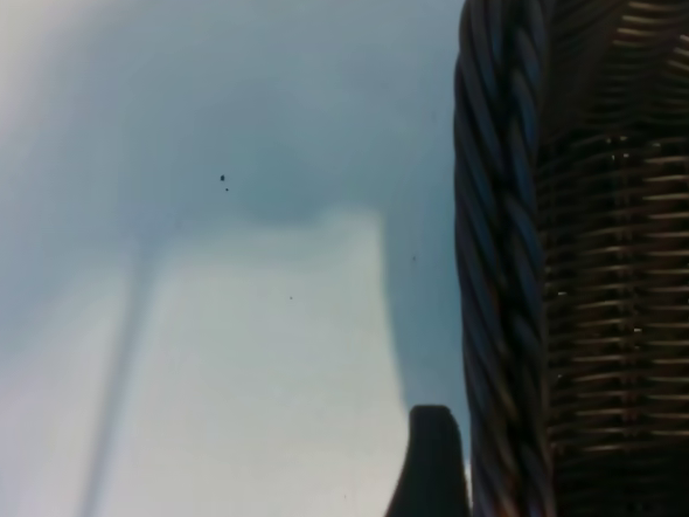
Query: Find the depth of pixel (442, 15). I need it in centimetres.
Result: 20.1
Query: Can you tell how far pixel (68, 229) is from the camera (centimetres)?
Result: 20.6
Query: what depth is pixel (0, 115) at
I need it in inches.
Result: 8.0
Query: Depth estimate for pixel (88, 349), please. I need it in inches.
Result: 8.2
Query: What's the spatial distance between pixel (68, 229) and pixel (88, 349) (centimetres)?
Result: 4.1
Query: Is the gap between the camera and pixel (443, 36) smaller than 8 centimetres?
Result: No.
